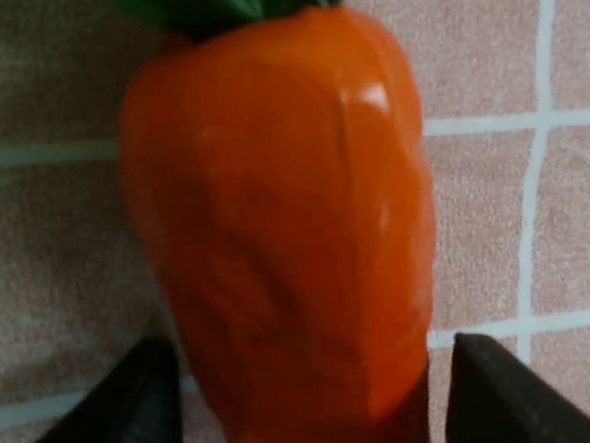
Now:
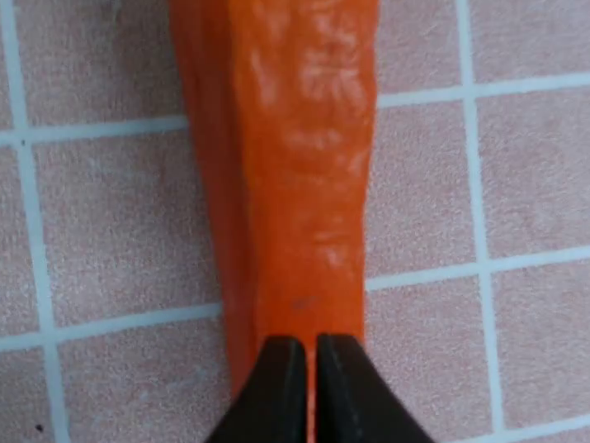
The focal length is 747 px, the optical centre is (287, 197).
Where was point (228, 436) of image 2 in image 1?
on the gripper
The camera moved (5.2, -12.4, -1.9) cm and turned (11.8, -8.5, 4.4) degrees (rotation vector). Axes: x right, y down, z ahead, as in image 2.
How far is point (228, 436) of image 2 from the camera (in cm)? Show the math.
Same point in image 1: it moves with the camera, so can't triangulate
Depth by eye: about 8.5 cm
